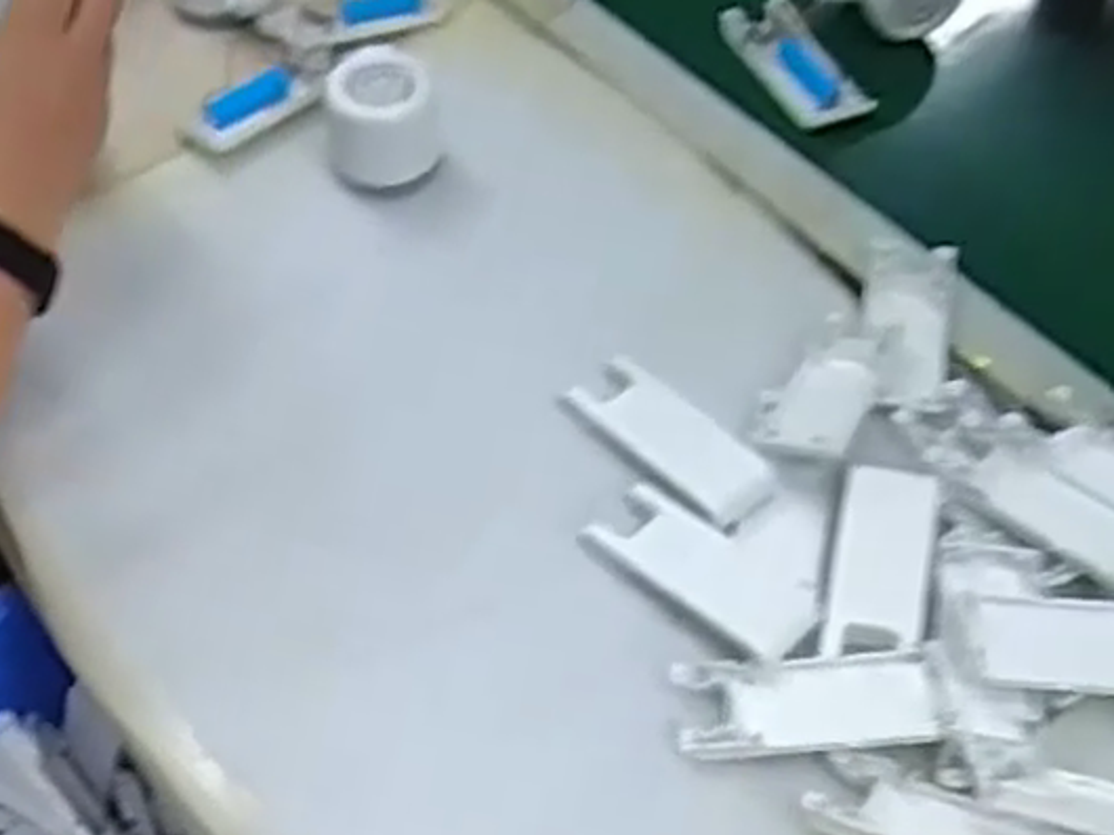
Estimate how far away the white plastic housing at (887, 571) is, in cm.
60.0
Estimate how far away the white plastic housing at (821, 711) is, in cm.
56.7
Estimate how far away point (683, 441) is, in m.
0.647
